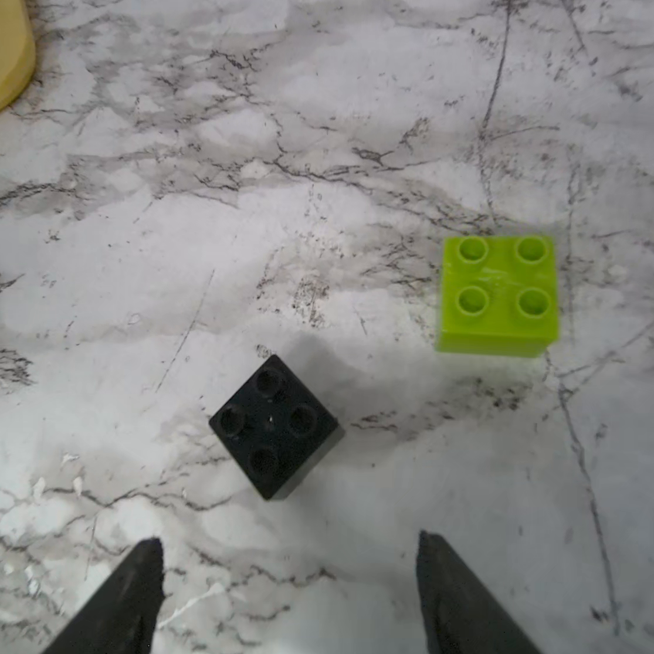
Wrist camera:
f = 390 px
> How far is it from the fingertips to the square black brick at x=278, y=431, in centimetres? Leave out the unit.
3.8
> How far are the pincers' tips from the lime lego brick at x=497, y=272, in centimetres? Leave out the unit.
9.9
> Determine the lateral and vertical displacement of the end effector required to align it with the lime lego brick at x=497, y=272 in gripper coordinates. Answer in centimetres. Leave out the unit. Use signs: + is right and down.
[6.4, -5.1]
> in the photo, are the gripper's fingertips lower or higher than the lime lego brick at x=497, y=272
lower
